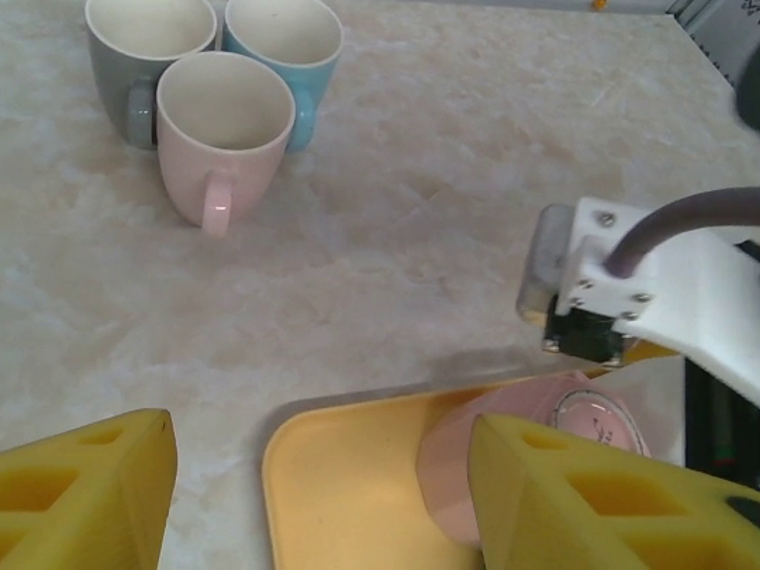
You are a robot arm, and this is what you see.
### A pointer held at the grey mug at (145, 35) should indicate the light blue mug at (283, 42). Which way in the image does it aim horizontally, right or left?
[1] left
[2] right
2

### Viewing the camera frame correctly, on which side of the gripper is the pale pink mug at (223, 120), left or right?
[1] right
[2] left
2

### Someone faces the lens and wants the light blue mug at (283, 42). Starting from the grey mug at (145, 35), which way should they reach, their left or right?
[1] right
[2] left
2

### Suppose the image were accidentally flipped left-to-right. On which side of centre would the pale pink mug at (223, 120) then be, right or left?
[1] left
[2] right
2

